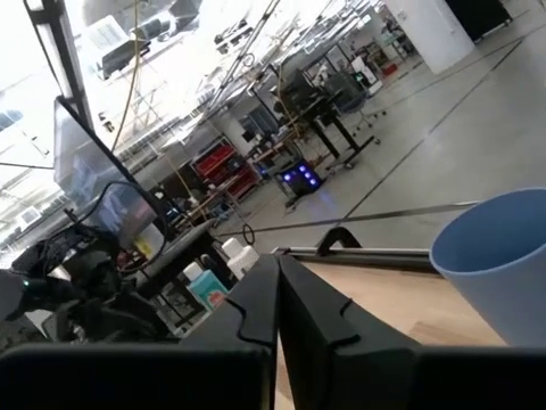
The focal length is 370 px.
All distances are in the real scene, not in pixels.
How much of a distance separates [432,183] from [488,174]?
0.475 metres

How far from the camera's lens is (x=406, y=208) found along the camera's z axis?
9.517 ft

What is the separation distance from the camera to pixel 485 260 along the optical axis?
28.4cm

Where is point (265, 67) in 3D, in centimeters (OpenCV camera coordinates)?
(-11.0, -186.8, 505.7)

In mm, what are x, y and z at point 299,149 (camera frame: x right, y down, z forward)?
(359, -766, 5204)

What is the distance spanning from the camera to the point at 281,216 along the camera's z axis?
16.870 feet

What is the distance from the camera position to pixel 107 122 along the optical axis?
4191mm

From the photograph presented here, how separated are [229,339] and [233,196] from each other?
17.022ft

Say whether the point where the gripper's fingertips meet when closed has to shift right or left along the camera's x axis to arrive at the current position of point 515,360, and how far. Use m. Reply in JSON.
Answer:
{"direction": "right", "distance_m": 0.021}

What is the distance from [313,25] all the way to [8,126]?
3997 millimetres

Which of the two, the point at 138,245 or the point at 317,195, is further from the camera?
the point at 317,195

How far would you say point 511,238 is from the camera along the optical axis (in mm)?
280

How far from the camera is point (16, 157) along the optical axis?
157.59 inches

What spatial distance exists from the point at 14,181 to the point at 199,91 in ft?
8.276

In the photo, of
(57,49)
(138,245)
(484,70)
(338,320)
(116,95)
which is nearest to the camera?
(338,320)

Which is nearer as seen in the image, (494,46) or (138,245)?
(138,245)

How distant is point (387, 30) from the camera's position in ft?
18.445

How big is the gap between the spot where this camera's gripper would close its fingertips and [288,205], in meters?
5.289

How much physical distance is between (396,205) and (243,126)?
2715 mm

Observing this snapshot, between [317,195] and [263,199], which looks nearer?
[317,195]

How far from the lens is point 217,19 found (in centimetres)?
476.7

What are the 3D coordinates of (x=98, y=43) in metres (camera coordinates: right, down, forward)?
(-1.709, -1.576, 3.482)

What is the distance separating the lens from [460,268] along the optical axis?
10.86 inches

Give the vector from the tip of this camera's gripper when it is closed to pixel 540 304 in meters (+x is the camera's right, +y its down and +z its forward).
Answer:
(0.151, 0.038, 0.114)

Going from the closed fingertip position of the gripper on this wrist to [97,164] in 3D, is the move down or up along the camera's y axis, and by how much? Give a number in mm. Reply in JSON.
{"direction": "up", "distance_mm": 140}

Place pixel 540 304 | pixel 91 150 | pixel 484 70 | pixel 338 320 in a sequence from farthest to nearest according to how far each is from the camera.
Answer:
pixel 484 70
pixel 91 150
pixel 540 304
pixel 338 320

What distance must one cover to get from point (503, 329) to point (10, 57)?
4169 millimetres
